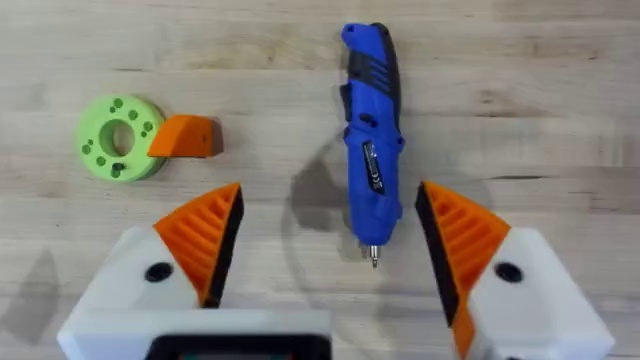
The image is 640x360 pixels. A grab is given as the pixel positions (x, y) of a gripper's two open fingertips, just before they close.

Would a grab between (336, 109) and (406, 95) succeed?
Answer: Yes

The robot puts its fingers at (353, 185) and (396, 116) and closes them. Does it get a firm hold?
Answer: No

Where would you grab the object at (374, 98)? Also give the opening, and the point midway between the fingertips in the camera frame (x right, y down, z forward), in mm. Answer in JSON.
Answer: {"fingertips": [[333, 139], [414, 132]], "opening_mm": 77, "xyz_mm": [47, -37, 351]}

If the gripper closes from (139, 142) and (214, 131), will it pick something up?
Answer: Yes

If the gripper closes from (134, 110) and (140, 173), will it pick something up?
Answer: No

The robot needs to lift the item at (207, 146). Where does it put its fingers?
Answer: [[153, 120], [201, 160]]

